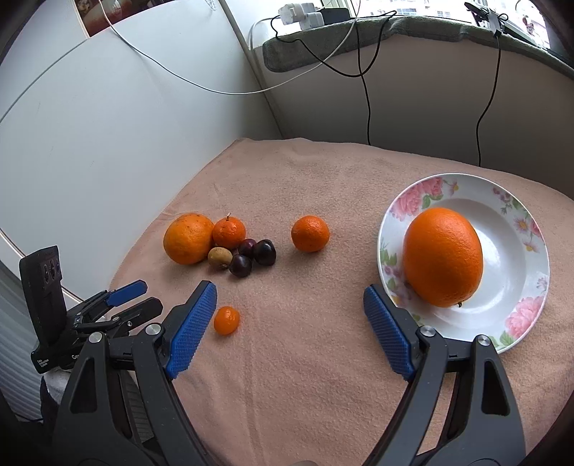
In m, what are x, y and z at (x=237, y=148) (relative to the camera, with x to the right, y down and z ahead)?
(-0.108, -0.165, 0.440)

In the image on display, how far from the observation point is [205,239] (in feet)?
0.829

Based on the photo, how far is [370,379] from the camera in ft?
0.417

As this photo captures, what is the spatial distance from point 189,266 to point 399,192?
0.278m

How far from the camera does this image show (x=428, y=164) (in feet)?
0.795

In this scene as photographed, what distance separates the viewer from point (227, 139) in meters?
0.457

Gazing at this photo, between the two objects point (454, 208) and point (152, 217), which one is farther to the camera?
point (152, 217)

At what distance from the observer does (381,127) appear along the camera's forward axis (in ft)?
1.272

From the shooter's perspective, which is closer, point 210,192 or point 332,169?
point 332,169

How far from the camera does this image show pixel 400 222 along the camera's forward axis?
18.2 cm

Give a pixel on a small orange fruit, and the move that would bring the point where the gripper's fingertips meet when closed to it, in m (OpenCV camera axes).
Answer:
(226, 319), offset (-0.058, 0.049, 0.056)

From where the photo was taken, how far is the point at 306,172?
1.017ft

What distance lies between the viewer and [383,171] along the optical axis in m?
0.261

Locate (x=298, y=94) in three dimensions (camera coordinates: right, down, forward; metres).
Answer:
(0.023, -0.302, 0.442)

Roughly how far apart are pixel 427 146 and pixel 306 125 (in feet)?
0.948

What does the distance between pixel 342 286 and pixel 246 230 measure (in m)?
0.145

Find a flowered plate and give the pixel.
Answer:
(517, 322)

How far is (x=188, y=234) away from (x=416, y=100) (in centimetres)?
42.3

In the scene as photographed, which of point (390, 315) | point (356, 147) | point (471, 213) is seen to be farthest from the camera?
point (356, 147)

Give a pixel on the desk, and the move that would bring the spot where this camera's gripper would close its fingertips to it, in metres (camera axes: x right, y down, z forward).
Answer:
[323, 172], offset (0.046, -0.111, 0.167)
